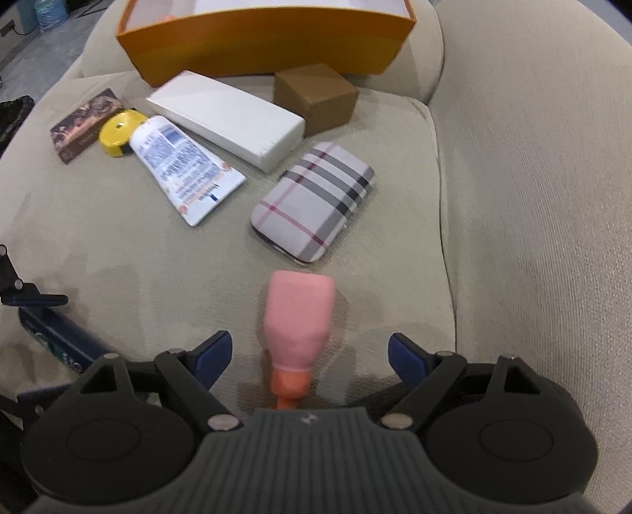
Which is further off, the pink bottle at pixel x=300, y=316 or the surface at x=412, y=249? surface at x=412, y=249
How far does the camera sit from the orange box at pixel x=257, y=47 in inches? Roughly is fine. 9
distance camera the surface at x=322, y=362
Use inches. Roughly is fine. 8
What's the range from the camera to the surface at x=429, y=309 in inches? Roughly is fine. 9
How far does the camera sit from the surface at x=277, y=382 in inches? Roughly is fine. 6
